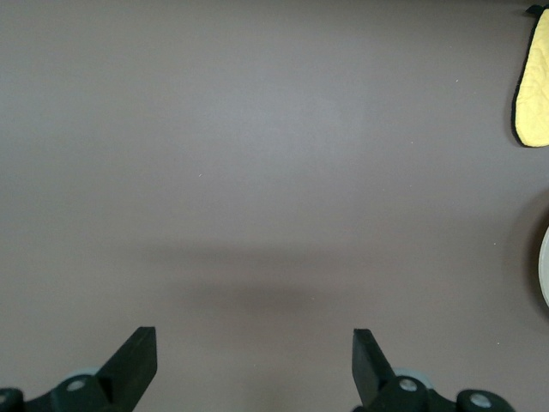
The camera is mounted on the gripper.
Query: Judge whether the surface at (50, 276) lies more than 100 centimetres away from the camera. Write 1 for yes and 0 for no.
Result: 0
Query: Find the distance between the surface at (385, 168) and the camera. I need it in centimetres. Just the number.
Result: 58.0
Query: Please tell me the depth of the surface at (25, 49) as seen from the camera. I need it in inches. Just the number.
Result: 21.4
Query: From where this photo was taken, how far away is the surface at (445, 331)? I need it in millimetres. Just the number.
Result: 615
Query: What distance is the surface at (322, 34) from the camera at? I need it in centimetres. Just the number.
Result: 55.3
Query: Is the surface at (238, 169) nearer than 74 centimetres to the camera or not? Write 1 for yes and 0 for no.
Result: 1
